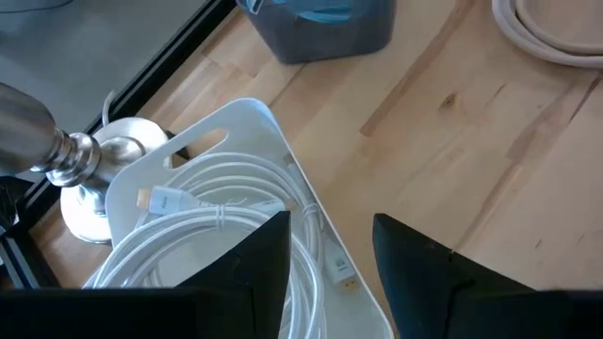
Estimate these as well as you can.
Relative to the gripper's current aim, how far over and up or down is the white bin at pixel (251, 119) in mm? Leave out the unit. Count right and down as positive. -51, -14
